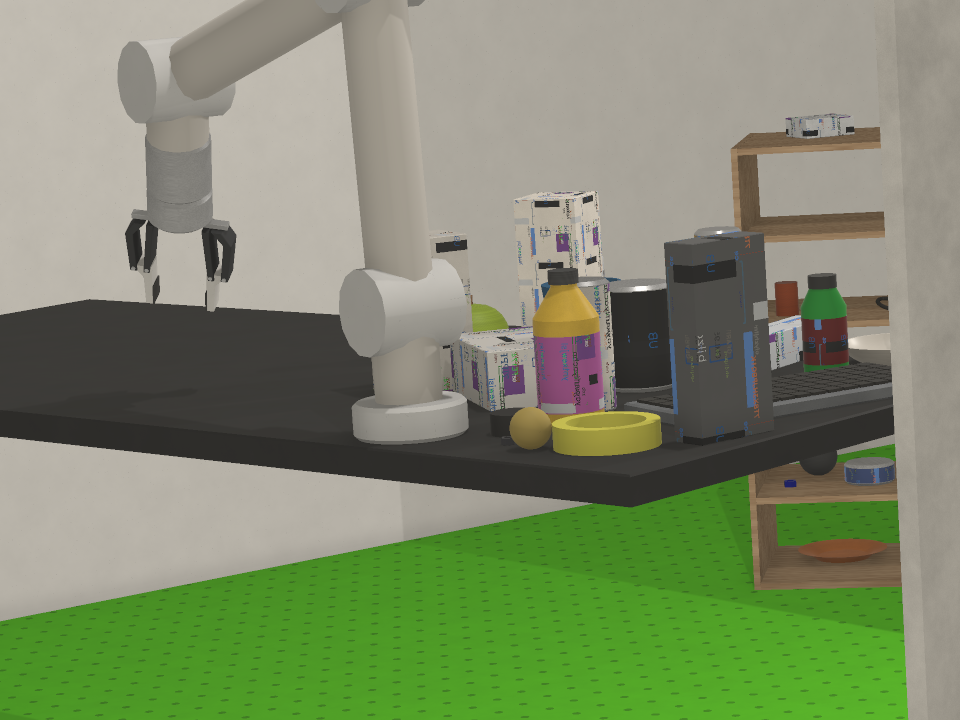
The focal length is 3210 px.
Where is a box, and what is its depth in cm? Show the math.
Position in the image: (719, 337)
Edges: (713, 235), (725, 440)
Apparent span = √((725 − 713)² + (440 − 235)²) = 205 px
Physical span ≈ 19.2 cm
Depth = focal length × physical span / apparent span = 3210 × 19.2 / 205 = 300.6 cm
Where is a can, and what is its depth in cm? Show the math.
Position in the image: (640, 335)
Edges: (637, 279), (644, 391)
Apparent span = √((644 − 637)² + (391 − 279)²) = 112 px
Physical span ≈ 11.5 cm
Depth = focal length × physical span / apparent span = 3210 × 11.5 / 112 = 329.6 cm
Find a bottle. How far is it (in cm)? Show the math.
Position in the image: (824, 324)
Edges: (821, 273), (826, 368)
Apparent span = √((826 − 821)² + (368 − 273)²) = 95 px
Physical span ≈ 9.8 cm
Depth = focal length × physical span / apparent span = 3210 × 9.8 / 95 = 331.1 cm
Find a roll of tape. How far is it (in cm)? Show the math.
Position in the image: (606, 433)
Edges: (553, 436), (660, 430)
Apparent span = √((660 − 553)² + (436 − 430)²) = 107 px
Physical span ≈ 9.9 cm
Depth = focal length × physical span / apparent span = 3210 × 9.9 / 107 = 297.0 cm
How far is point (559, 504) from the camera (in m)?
6.18
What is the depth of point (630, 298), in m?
3.29
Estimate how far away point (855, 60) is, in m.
6.50
